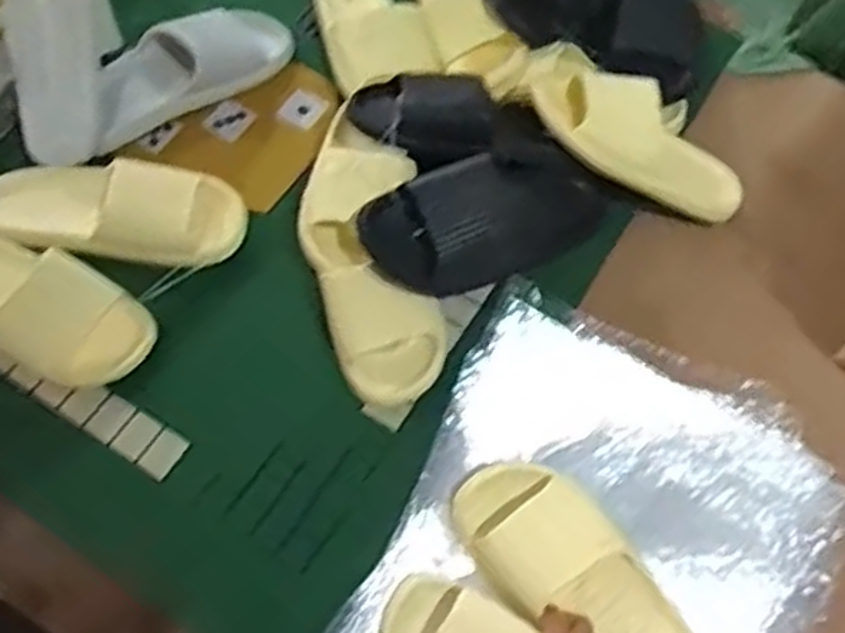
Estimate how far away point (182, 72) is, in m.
0.884
